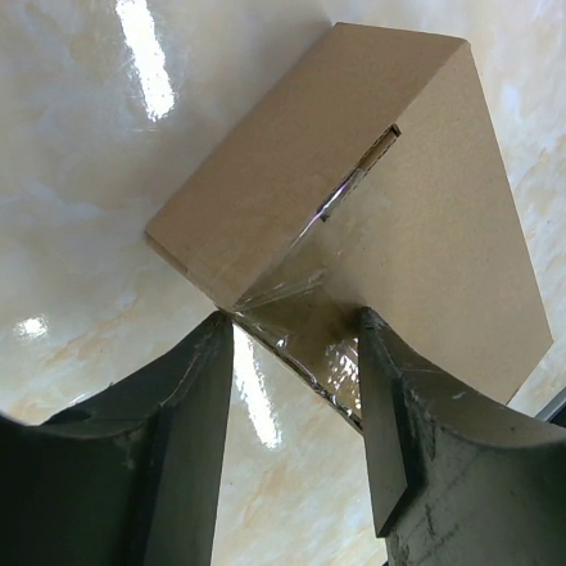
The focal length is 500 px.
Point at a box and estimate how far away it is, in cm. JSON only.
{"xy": [356, 193], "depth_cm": 12.4}
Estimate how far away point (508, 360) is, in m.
0.222
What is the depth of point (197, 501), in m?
0.093
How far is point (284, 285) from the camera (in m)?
0.122
